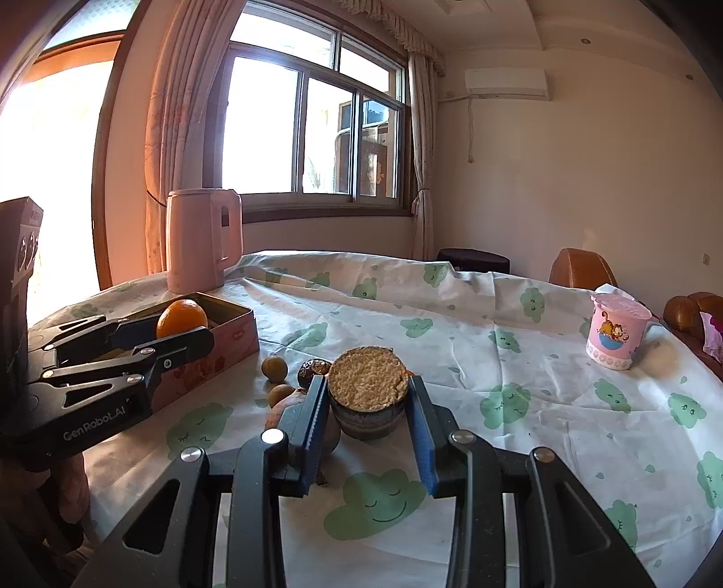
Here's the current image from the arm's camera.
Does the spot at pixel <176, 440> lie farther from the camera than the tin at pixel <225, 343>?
no
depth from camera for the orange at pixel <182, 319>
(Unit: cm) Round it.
14 centimeters
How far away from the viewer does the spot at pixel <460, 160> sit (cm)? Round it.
222 centimeters
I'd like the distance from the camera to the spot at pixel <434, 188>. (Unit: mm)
2453 millimeters
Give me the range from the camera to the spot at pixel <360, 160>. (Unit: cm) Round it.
185 centimeters
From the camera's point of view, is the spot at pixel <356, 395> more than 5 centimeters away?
yes
